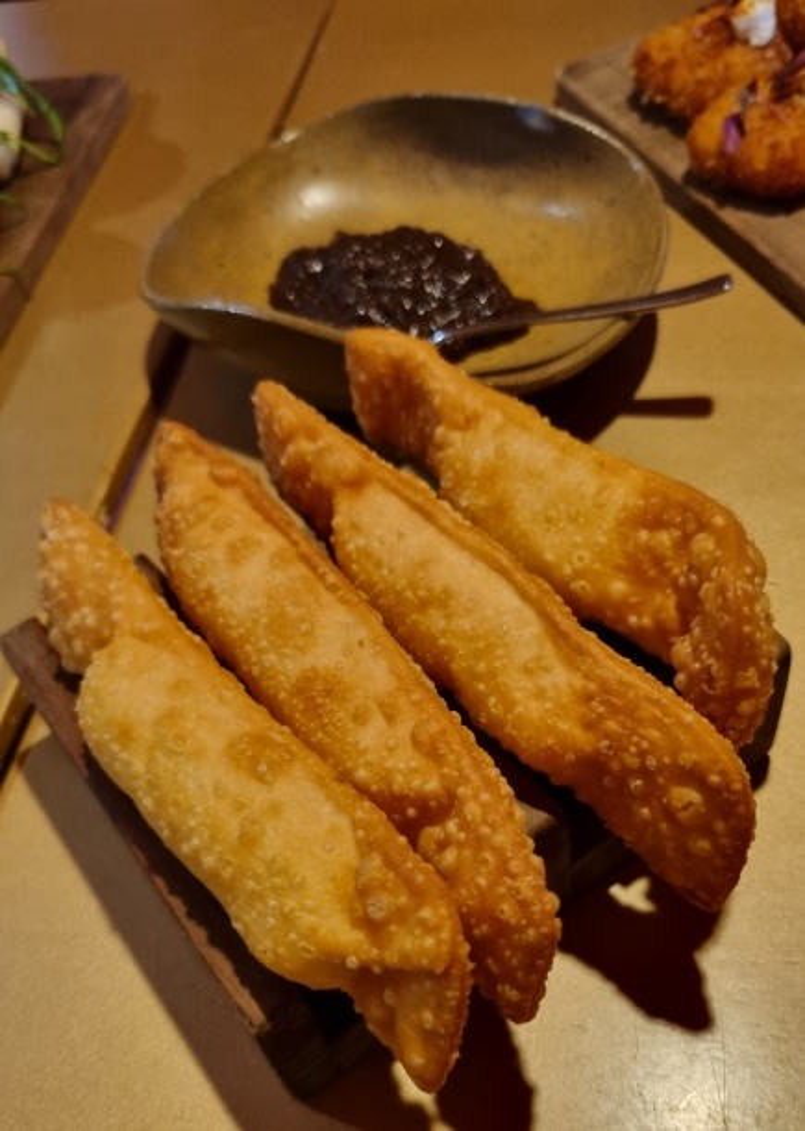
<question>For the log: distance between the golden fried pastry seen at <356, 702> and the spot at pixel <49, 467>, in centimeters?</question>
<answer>14 cm</answer>
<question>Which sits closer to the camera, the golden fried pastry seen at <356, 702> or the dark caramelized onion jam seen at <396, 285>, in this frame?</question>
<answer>the golden fried pastry</answer>
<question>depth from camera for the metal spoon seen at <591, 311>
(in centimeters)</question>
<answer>37 cm</answer>
